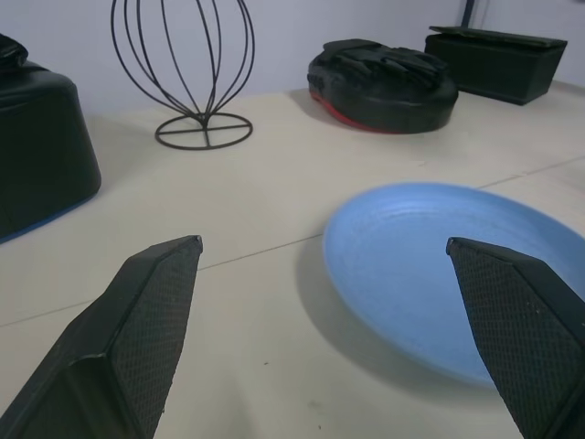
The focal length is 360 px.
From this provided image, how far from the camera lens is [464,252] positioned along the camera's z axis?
0.09 metres

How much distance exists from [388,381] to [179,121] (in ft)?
1.50

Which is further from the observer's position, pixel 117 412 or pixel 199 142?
pixel 199 142

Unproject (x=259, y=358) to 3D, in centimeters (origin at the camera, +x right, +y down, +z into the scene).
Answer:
(-1.9, 7.6, 19.6)

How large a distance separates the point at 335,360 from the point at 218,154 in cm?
29.8

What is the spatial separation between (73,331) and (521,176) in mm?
440

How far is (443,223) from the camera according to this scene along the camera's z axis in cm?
29.6

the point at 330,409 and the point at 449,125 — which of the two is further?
the point at 449,125

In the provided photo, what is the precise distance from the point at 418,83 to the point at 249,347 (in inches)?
17.45

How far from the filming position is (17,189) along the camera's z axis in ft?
0.97

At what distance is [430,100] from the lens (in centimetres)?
49.2

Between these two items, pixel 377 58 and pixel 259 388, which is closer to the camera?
pixel 259 388

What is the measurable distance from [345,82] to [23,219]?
0.42 m

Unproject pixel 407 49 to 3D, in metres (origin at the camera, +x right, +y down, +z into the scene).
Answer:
(0.184, -0.275, 0.581)

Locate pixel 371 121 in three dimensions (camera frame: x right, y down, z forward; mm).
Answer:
(108, -137, 502)

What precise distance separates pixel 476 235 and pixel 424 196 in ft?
0.19

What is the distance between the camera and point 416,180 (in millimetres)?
376

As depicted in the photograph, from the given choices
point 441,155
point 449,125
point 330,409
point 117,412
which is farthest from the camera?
point 449,125

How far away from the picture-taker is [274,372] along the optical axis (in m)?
0.19

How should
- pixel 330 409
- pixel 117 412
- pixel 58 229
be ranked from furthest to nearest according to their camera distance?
pixel 58 229 → pixel 330 409 → pixel 117 412

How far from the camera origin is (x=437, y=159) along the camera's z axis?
424mm

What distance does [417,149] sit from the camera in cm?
45.1

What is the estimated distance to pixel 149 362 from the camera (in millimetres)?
67
